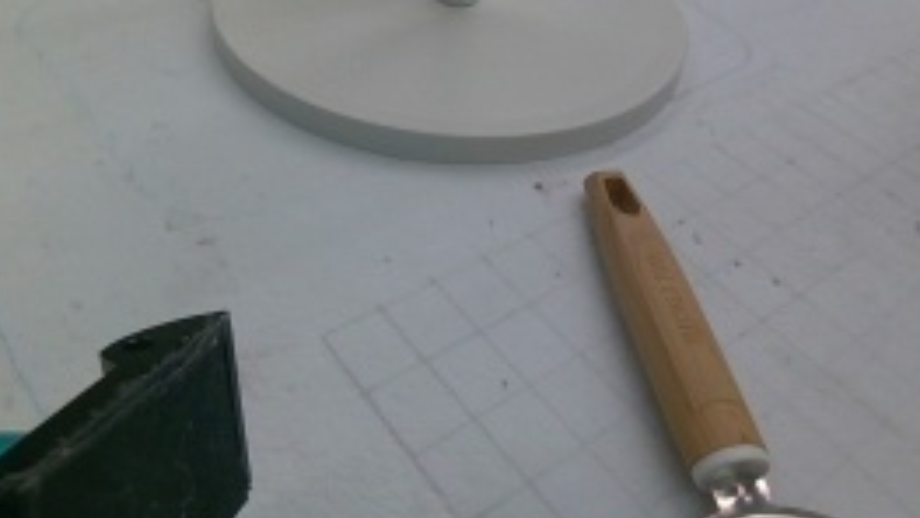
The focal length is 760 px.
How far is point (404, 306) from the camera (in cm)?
23.2
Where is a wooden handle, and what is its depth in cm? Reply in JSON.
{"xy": [701, 404], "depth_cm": 19.6}
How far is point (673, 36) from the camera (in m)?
0.341
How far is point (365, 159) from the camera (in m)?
0.276
